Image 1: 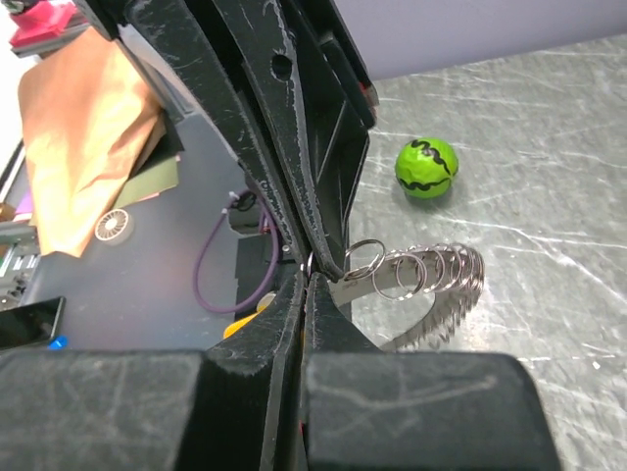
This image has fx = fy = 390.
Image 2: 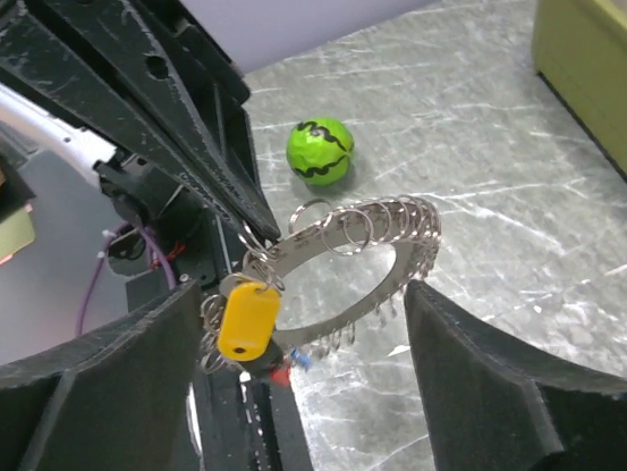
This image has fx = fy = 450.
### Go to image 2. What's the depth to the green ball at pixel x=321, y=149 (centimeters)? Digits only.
50.7

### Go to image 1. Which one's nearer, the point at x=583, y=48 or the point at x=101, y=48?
point at x=583, y=48

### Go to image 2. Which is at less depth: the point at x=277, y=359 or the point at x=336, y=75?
point at x=277, y=359

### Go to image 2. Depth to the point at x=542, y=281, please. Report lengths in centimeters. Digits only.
44.6

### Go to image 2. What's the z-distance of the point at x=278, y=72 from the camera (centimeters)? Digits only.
70.8

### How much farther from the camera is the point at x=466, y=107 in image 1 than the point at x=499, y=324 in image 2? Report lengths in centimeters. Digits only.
18.7

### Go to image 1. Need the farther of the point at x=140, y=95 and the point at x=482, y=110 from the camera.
point at x=140, y=95

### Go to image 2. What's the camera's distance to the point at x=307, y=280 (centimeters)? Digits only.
50.4

